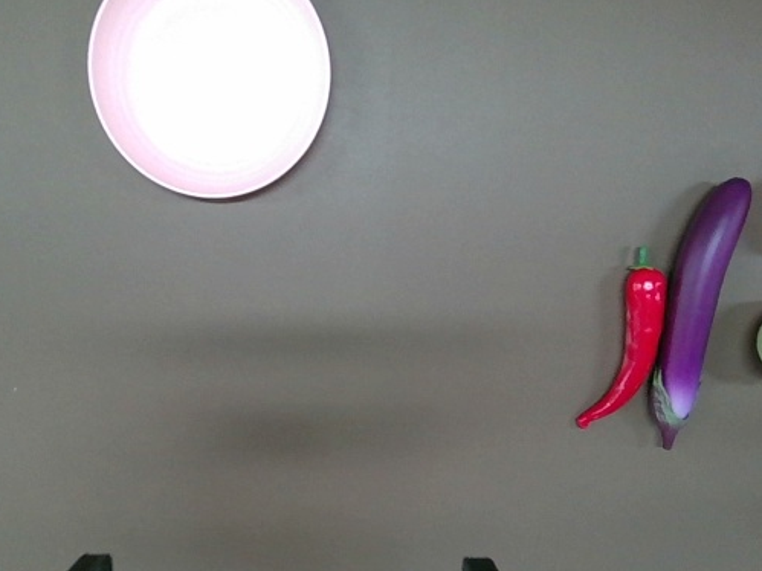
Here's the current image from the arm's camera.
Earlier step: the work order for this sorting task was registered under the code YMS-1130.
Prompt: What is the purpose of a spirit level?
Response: A spirit level is used to check whether a surface is horizontal or vertical.

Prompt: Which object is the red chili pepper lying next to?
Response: The red chili pepper is lying next to the purple eggplant.

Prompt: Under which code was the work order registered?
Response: The work order was registered under the code YMS-1130.

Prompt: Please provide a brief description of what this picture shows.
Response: The picture shows a grey surface viewed from above, with a pale pink round dish at the upper left, a red chili pepper and a purple eggplant at the right, and small dark tips at the bottom edge.

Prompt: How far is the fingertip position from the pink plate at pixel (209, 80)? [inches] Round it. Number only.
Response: 18

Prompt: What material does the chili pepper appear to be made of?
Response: The chili pepper appears to be made of glossy plastic.

